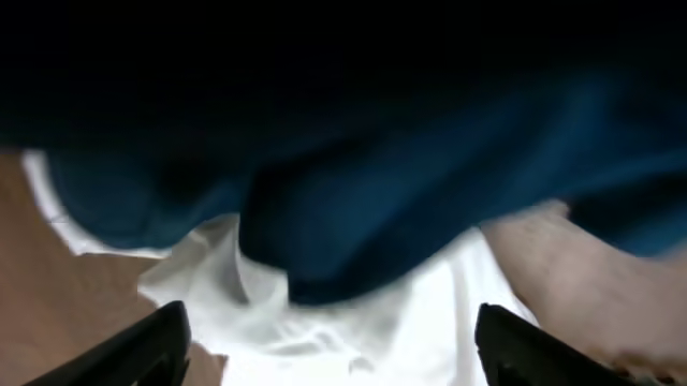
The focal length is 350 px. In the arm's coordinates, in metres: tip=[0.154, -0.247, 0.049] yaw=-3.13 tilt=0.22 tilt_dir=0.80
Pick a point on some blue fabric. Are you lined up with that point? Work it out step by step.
Blue fabric: at (354, 203)
Spot straight below the gripper: (342, 301)
Offset right in the picture ≈ 0.001 m
Offset up in the picture ≈ 0.031 m
Picture right, in the arm's axes = (cos(yaw), sin(yaw)) = (cos(-3.13), sin(-3.13)) = (-1.000, -0.012)
Picture up, in the arm's axes = (-sin(yaw), cos(yaw)) = (0.012, -1.000)
Move = offset right × picture right + offset up × picture up = 0.001 × (-1.000, -0.012) + 0.031 × (0.012, -1.000) = (-0.001, -0.031) m
Goal = tip + move = (0.154, -0.247) + (-0.001, -0.031) = (0.153, -0.278) m
Length of the move = √((-0.001)² + (-0.031)²) = 0.031 m
Lined up (within 0.02 m)? 0.031 ≥ 0.02, so no
